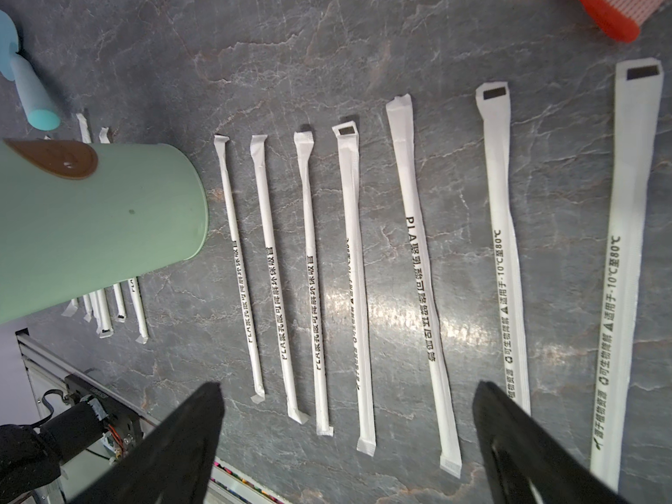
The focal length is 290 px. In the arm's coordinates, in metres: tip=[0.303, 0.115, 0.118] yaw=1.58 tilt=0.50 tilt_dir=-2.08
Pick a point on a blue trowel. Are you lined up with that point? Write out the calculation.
Blue trowel: at (38, 106)
Going straight down, the gripper lands at: (415, 287)
Error right in the picture ~ -0.399 m
Error up in the picture ~ 0.122 m
Picture right, in the arm's axes = (cos(yaw), sin(yaw)) = (cos(1.58), sin(1.58)) = (-0.009, 1.000)
Picture up, in the arm's axes = (-sin(yaw), cos(yaw)) = (-1.000, -0.009)
Move = error right * picture right + error up * picture up = -0.399 * (-0.009, 1.000) + 0.122 * (-1.000, -0.009) = (-0.118, -0.400) m
Target = tip + move = (0.303, 0.115) + (-0.118, -0.400) = (0.185, -0.285) m
Distance to move = sqrt((-0.118)**2 + (-0.400)**2) = 0.417 m
Lined up (within 0.02 m)? 0.417 >= 0.02, so no
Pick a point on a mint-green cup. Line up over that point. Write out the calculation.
Mint-green cup: at (32, 237)
Going straight down, the gripper lands at: (415, 287)
Error right in the picture ~ -0.194 m
Error up in the picture ~ 0.031 m
Picture right, in the arm's axes = (cos(yaw), sin(yaw)) = (cos(1.58), sin(1.58)) = (-0.009, 1.000)
Picture up, in the arm's axes = (-sin(yaw), cos(yaw)) = (-1.000, -0.009)
Move = error right * picture right + error up * picture up = -0.194 * (-0.009, 1.000) + 0.031 * (-1.000, -0.009) = (-0.029, -0.194) m
Target = tip + move = (0.303, 0.115) + (-0.029, -0.194) = (0.274, -0.079) m
Distance to move = sqrt((-0.029)**2 + (-0.194)**2) = 0.196 m
Lined up to begin with (within 0.02 m)? 0.196 >= 0.02, so no
